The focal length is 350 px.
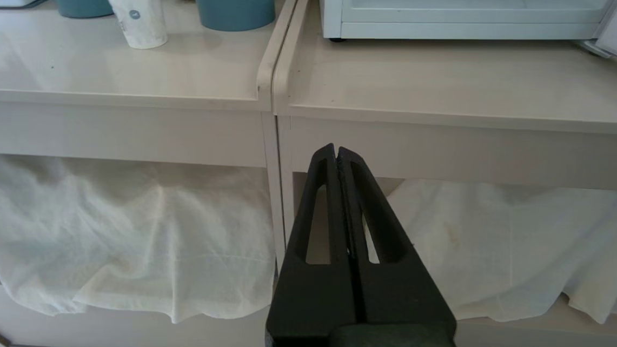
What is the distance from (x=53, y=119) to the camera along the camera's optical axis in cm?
41.8

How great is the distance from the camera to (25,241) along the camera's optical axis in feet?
2.458

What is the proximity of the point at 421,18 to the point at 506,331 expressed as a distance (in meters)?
0.632

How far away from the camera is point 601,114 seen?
0.365 m

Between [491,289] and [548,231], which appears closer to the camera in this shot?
[548,231]

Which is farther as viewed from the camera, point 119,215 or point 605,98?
point 119,215

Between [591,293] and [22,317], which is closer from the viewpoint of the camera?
[591,293]

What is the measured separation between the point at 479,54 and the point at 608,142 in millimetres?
177

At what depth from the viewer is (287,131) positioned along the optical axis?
1.324 ft

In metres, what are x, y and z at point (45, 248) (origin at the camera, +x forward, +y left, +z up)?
(0.754, 0.568, -0.163)

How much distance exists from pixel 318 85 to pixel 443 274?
0.482m

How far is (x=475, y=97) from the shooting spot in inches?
15.22

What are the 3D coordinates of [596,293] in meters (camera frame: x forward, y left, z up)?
(0.678, -0.550, -0.230)

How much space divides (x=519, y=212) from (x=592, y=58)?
25.8 cm

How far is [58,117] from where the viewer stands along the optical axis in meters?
0.415

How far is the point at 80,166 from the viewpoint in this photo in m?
0.698

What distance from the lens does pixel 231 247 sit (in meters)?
0.709
